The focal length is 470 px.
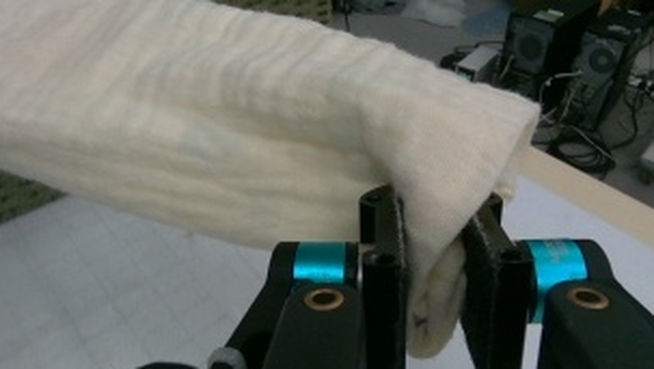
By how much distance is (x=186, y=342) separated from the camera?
0.930 feet

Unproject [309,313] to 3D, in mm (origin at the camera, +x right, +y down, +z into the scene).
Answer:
(-2, 18, 64)

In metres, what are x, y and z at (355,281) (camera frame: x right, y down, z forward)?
(0.005, 0.016, 0.079)

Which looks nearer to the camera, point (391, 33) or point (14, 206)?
point (14, 206)

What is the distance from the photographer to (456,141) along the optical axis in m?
0.098

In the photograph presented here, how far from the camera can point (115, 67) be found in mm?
148

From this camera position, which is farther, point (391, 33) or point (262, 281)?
point (391, 33)

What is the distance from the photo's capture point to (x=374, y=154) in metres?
0.113

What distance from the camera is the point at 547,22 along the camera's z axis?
143.6 cm

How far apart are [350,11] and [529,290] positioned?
8.584 feet

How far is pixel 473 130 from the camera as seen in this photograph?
0.100 m

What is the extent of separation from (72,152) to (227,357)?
0.104 m

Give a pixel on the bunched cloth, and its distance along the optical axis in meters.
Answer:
(199, 119), 0.138 meters

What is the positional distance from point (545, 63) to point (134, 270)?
1515 millimetres

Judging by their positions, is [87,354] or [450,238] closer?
[450,238]

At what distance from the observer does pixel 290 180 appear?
0.436 feet

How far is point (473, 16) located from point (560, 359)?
2.693 metres

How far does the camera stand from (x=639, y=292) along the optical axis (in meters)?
0.294
